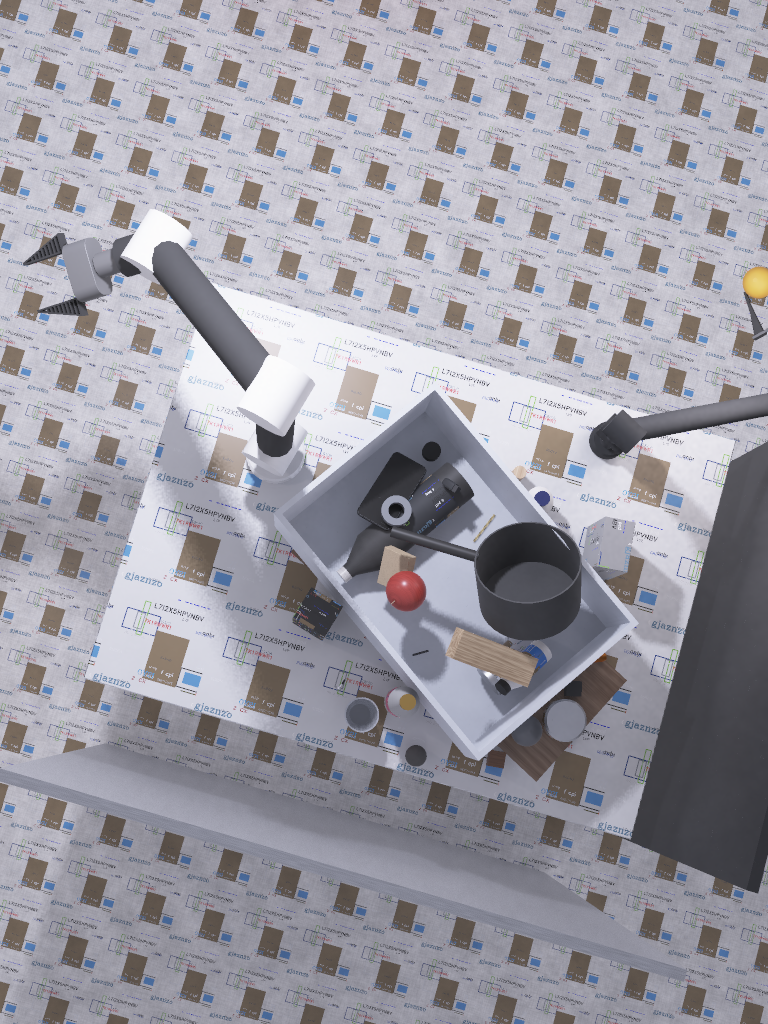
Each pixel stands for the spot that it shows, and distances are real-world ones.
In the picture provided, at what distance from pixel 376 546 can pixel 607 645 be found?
1.607ft

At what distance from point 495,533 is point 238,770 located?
4.163 ft

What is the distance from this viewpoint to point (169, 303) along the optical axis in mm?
3929

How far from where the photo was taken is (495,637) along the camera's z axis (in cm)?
302.5

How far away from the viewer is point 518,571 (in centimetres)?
291.5

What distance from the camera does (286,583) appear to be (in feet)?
9.893

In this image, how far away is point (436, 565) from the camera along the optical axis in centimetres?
303.5

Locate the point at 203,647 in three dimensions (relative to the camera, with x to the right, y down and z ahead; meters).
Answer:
(-0.361, 0.271, 2.989)

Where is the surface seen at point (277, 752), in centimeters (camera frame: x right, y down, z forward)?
(-27.1, 61.2, 380.1)

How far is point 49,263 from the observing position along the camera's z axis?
12.869ft

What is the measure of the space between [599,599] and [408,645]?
0.396m

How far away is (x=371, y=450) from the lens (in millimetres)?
2981

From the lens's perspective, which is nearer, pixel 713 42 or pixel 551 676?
pixel 551 676

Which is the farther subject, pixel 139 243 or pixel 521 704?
pixel 521 704

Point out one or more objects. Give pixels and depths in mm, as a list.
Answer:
- bottle (402, 702): 2770 mm
- phone (390, 484): 2975 mm

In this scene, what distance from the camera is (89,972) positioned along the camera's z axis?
3706 mm

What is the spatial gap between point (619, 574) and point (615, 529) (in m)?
0.101

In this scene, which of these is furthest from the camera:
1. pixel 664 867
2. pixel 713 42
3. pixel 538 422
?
pixel 713 42
